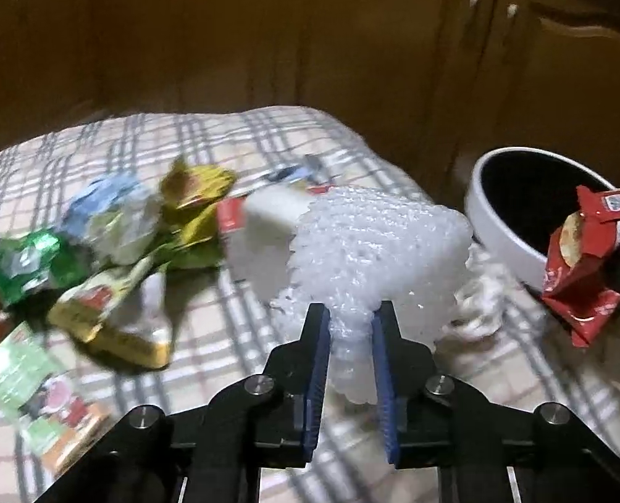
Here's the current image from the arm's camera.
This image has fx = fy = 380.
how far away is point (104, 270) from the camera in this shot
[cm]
22.6cm.

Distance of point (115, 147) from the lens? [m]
0.357m.

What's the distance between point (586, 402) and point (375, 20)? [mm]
716mm.

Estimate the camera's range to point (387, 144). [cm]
80.8cm.

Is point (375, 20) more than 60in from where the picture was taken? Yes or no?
No.

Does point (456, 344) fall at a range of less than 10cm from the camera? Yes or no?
No.

